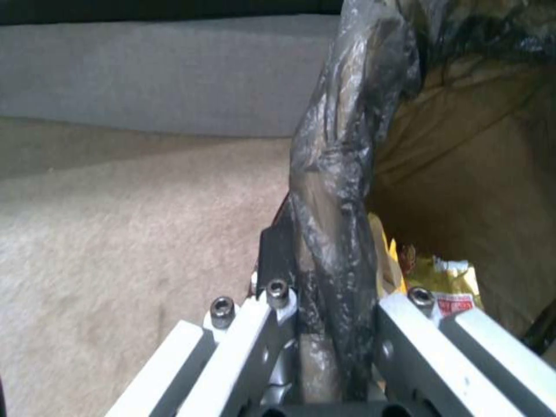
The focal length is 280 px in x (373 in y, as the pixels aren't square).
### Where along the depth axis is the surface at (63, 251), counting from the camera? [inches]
Close to 17.1 inches.

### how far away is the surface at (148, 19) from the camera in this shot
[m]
It's roughly 0.410 metres from the lens.

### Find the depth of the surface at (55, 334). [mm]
Its depth is about 385 millimetres.

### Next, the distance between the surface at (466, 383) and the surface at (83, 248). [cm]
Roughly 51.3 centimetres in a straight line.

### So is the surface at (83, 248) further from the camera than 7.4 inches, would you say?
Yes

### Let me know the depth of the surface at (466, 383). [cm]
That's 6.3 centimetres.

